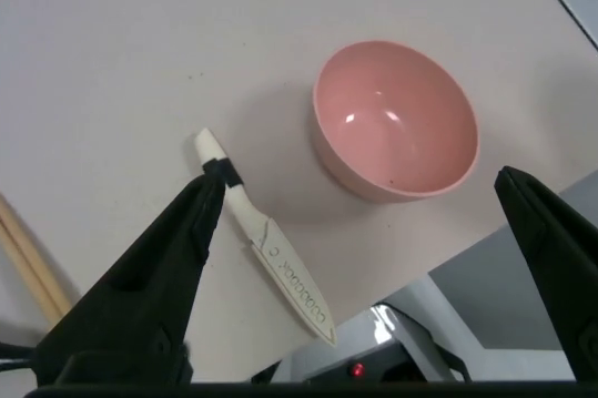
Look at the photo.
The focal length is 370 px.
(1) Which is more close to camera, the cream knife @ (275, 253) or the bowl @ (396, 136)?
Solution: Pretty sure it's the cream knife.
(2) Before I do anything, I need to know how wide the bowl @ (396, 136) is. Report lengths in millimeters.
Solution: I'd put it at 138 mm.
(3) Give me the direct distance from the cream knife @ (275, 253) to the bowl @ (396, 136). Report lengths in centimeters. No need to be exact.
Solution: 17 cm or so.
